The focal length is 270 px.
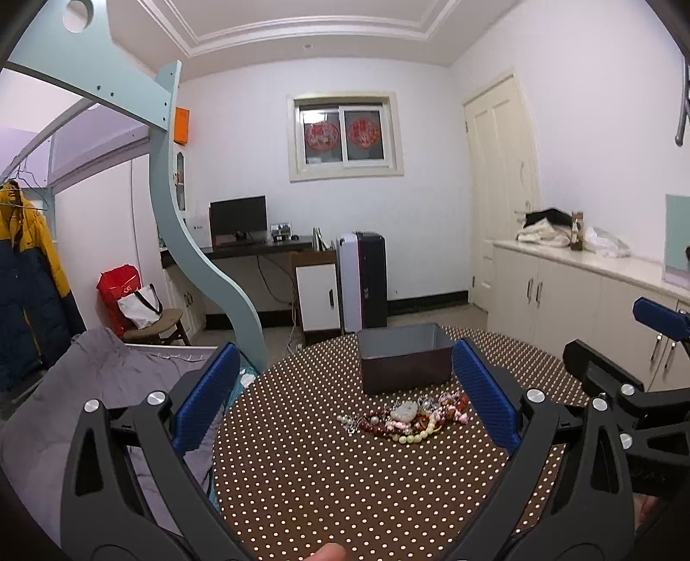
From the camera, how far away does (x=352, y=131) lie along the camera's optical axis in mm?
2235

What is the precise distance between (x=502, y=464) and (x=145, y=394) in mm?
873

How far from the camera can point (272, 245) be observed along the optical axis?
1.80 metres

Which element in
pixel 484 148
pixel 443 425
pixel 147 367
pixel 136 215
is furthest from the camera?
pixel 484 148

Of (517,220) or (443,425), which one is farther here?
(517,220)

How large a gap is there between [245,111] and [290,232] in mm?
1222

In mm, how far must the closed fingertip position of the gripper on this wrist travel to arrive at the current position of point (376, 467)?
207

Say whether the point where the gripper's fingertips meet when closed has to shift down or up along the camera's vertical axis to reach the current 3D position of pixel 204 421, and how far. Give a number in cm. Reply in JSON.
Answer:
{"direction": "down", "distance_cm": 1.8}

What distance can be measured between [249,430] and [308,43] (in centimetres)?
259.0

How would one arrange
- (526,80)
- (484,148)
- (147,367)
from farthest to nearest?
(484,148) → (526,80) → (147,367)

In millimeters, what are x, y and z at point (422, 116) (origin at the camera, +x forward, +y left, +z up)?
(2171, -716, 1427)

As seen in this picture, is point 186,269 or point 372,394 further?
point 186,269

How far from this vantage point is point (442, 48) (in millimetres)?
1746

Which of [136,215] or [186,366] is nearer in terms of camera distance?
[186,366]

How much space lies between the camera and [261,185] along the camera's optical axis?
2.15 meters

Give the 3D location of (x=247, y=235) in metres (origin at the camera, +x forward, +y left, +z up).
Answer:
(2.145, 0.839, 0.270)

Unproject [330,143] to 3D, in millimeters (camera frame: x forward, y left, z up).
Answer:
(2243, 150, 1121)

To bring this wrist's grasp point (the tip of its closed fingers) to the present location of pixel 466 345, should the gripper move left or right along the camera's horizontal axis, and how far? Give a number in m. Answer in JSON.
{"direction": "right", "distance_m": 0.047}

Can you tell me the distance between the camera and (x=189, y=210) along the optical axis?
207.2 cm

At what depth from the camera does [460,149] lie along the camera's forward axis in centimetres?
225.0

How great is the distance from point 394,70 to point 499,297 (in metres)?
2.23

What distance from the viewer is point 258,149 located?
6.850 ft

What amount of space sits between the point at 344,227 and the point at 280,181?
68.5 centimetres

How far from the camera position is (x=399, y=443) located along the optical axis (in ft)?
0.85

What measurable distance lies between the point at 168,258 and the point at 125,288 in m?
0.51

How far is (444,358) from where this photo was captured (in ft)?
1.17

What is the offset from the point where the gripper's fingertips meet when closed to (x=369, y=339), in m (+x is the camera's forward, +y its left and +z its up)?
(0.308, -0.038, -0.086)
